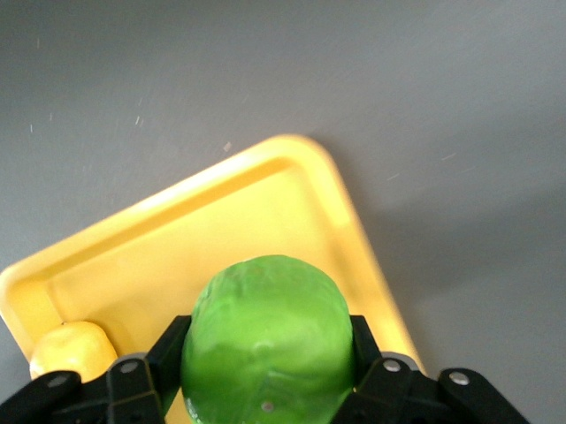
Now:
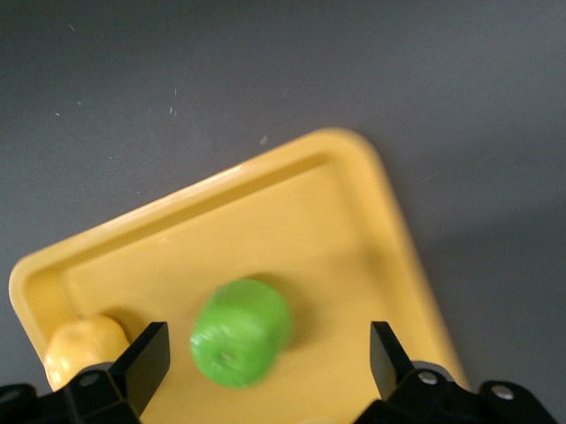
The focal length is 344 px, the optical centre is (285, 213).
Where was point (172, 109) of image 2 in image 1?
[139, 119]
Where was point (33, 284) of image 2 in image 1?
[20, 291]
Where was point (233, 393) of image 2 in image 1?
hidden
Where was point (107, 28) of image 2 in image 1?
[71, 42]
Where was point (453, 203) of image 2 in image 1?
[415, 202]
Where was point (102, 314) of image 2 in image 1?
[85, 319]
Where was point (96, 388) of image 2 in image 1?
on the gripper
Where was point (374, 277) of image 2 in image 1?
[340, 277]
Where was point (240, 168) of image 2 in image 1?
[202, 176]
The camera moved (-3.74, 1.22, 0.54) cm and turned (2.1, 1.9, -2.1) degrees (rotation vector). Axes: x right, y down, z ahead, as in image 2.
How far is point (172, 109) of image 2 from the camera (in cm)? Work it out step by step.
Same point in image 1: (139, 119)
Lens distortion: small
Corrected for the turn = (139, 119) rotated by (-2.1, -1.9, 2.1) degrees = (130, 126)
Parallax in x = 130 - 172 = -42 px
Pixels from centre = 130 - 285 = -155 px
Depth = (focal length * move right - pixels from centre * move ahead) / parallax = (344 * (-3.74) - (-155) * 0.54) / (-42) = (-1286.56 - (-83.7)) / (-42) = -1202.86 / (-42) = 28.6 cm
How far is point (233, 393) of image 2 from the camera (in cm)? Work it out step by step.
Same point in image 1: hidden, so can't triangulate
Depth by eye: about 30.5 cm
